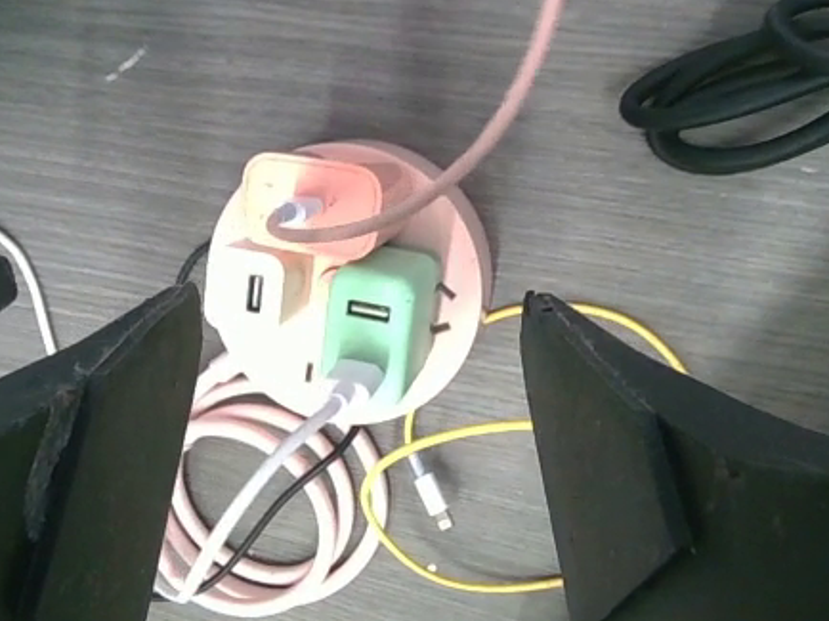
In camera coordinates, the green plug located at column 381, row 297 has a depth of eight inches.
